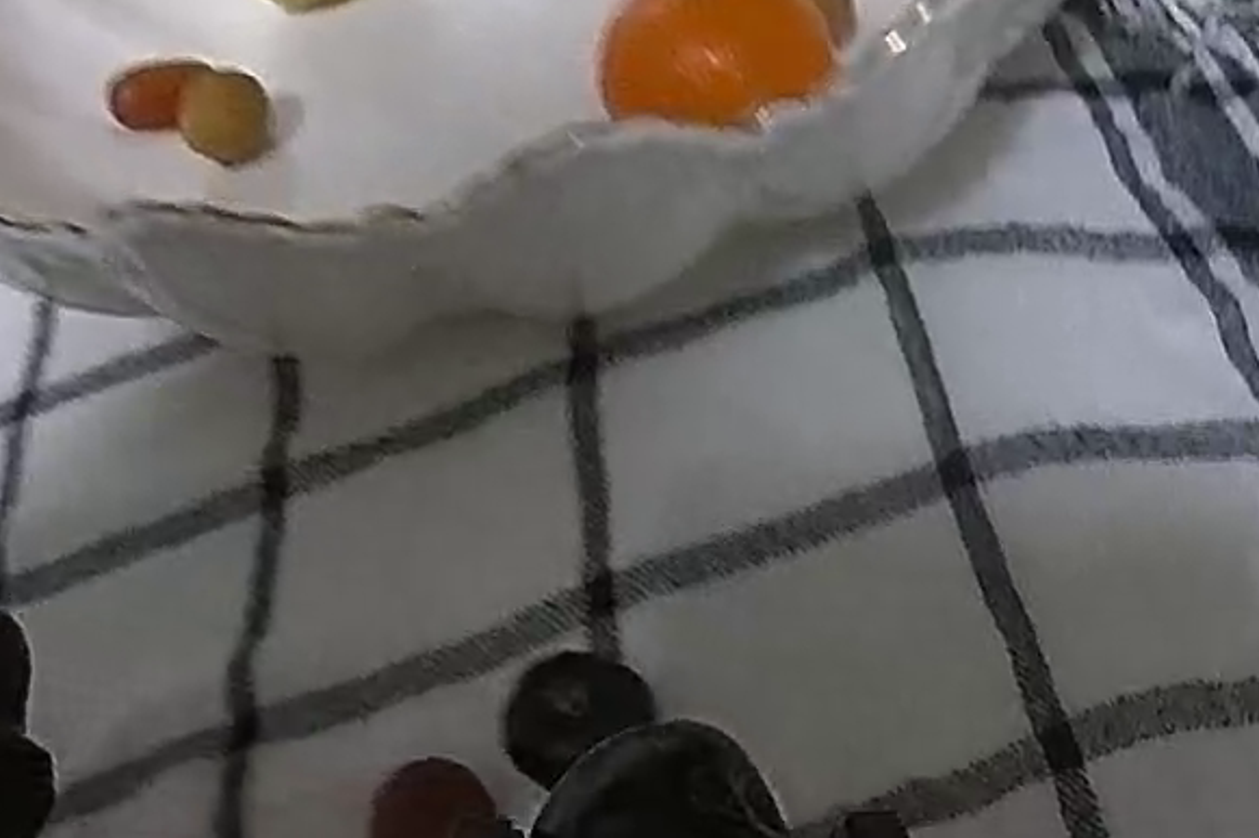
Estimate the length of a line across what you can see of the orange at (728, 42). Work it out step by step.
Actual span ~ 4.4 cm
Edge pixels: (601, 42), (831, 42)
Span in the image = 831 - 601 = 230 px
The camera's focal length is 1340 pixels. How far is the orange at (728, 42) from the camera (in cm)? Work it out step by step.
Distance = focal length * actual span / span in the image = 1340 * 4.4 / 230 = 25.6 cm
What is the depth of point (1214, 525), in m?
0.202
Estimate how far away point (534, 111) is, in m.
0.290
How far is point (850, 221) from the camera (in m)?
0.259
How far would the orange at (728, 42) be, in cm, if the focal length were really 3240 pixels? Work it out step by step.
Distance = focal length * actual span / span in the image = 3240 * 4.4 / 230 = 62.0 cm
